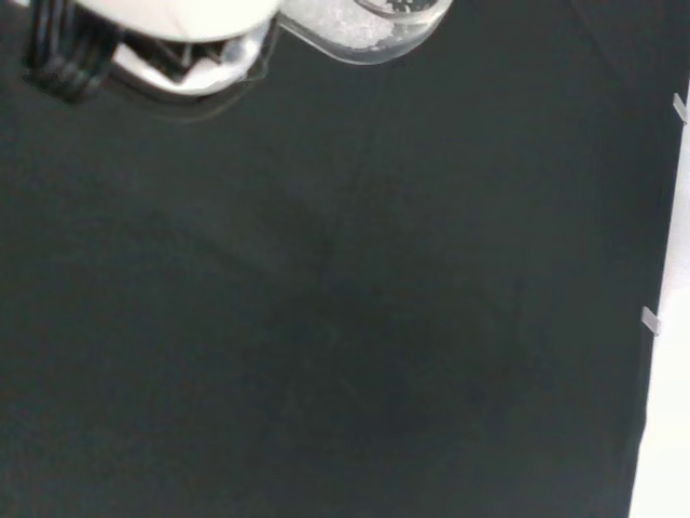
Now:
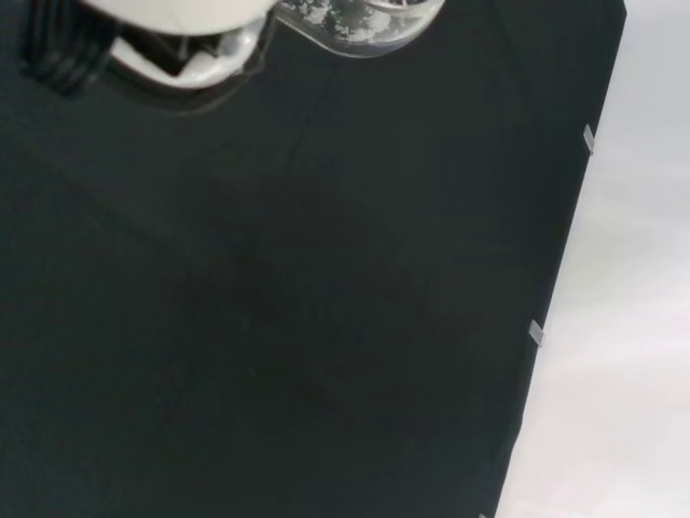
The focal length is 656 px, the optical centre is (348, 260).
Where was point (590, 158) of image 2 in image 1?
[684, 128]
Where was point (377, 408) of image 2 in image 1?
[485, 412]
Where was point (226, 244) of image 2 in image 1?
[307, 255]
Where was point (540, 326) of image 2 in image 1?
[654, 312]
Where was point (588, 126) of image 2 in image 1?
[677, 95]
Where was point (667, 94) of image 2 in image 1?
out of view
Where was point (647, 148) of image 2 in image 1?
out of view
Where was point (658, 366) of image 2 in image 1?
out of view
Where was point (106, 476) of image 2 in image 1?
[214, 498]
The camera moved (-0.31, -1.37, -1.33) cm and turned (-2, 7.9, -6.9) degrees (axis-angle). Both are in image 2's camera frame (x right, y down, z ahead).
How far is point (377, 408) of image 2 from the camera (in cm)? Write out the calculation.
Match in image 1: (485, 412)
Lens distortion: small
Without the rotation = (485, 412) rotated by (2, -7.9, 6.9) degrees = (375, 395)
Shift in y = 395 - 408 = -13 px
Pixels from centre = 395 - 260 = 135 px
Depth = (focal length · move down - pixels from centre · move ahead) / shift = (656 · (-1.37) - 135 · (-1.33)) / (-13) = (-898.72 - (-179.55)) / (-13) = -719.17 / (-13) = 55.3 cm
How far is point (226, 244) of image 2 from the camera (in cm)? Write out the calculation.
Match in image 1: (307, 255)
Lens distortion: small
Without the rotation = (307, 255) rotated by (2, -7.9, 6.9) degrees = (217, 221)
Shift in y = 221 - 244 = -23 px
Pixels from centre = 221 - 260 = -39 px
Depth = (focal length · move down - pixels from centre · move ahead) / shift = (656 · (-1.37) - (-39) · (-1.33)) / (-23) = (-898.72 - 51.87) / (-23) = -950.59 / (-23) = 41.3 cm
